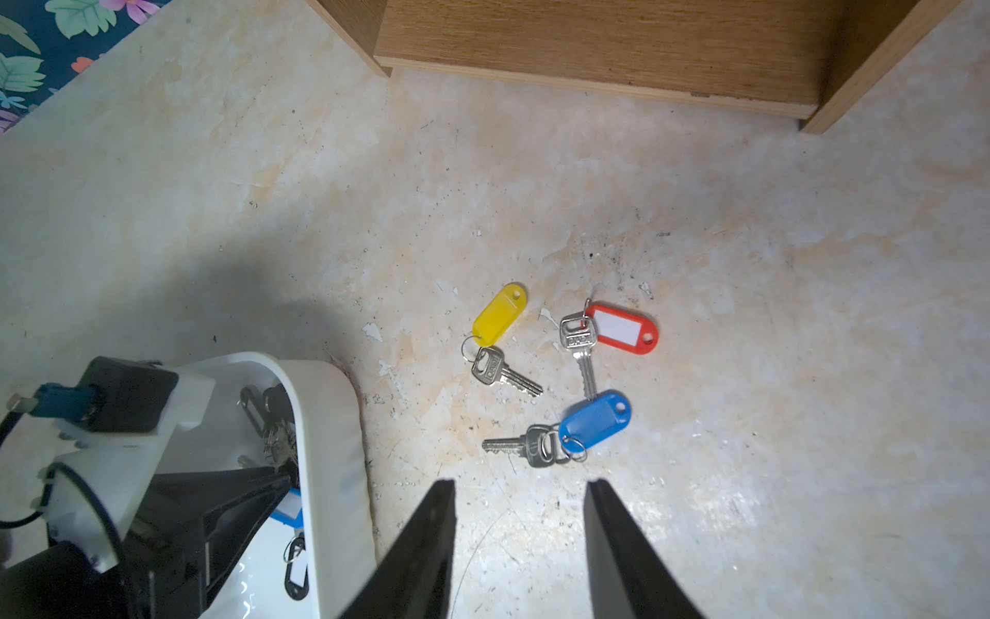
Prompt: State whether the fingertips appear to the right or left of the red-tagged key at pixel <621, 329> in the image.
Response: left

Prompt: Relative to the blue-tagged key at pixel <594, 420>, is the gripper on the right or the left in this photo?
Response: left

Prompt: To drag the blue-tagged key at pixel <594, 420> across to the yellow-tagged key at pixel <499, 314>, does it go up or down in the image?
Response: up

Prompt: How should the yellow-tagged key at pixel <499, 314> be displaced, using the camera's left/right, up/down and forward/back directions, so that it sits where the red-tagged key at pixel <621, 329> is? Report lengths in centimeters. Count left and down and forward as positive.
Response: (-7.7, 0.8, -2.4)

